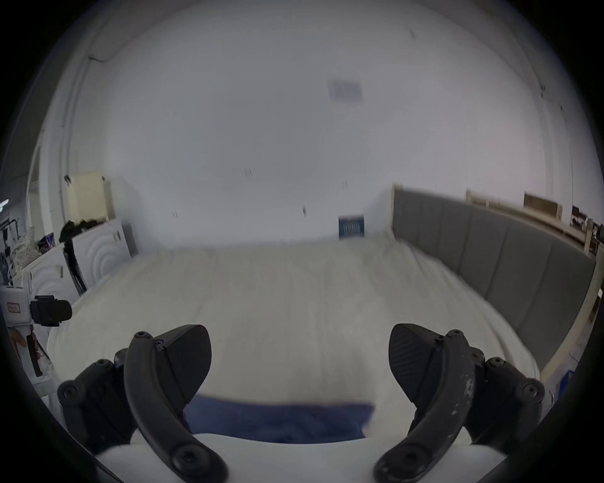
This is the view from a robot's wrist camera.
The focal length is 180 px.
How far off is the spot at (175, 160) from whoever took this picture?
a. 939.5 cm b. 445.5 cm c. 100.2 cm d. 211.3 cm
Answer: c
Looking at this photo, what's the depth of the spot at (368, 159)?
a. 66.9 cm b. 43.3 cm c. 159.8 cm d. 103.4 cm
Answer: d
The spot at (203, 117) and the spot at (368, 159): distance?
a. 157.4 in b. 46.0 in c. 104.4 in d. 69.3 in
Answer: b
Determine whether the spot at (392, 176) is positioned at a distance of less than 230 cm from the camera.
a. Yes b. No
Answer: a
